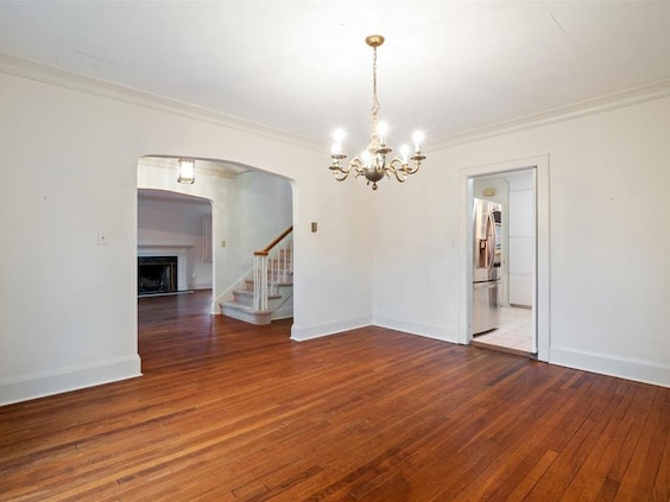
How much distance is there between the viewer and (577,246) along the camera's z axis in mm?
3589

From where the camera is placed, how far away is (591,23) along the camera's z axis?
7.34 ft

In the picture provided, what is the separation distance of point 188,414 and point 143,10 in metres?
2.77

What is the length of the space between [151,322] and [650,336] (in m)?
6.53

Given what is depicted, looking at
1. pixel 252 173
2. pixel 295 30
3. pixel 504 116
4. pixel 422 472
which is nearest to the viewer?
pixel 422 472

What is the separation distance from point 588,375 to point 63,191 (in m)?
5.18

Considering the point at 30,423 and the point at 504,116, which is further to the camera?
the point at 504,116

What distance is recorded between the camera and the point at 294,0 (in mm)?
2024

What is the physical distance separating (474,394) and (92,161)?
3951mm

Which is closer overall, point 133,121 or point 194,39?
point 194,39

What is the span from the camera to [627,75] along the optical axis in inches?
115

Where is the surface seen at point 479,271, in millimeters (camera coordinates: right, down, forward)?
(2046, 288, 4862)

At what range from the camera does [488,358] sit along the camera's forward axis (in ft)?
12.7

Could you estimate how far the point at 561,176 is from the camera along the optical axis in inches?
146

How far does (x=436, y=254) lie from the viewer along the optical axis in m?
4.74

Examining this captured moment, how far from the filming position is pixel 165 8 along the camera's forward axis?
6.83 ft

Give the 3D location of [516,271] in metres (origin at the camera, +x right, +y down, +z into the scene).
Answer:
(3.92, 0.44, 7.44)

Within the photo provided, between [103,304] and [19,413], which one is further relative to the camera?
[103,304]

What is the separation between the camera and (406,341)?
459 centimetres

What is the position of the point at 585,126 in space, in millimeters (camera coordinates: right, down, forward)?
(2567, -1281, 3539)

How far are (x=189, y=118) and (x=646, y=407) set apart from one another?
4.87 metres

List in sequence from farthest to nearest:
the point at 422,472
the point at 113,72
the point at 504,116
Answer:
the point at 504,116
the point at 113,72
the point at 422,472

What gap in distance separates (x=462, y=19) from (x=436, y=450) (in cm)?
273
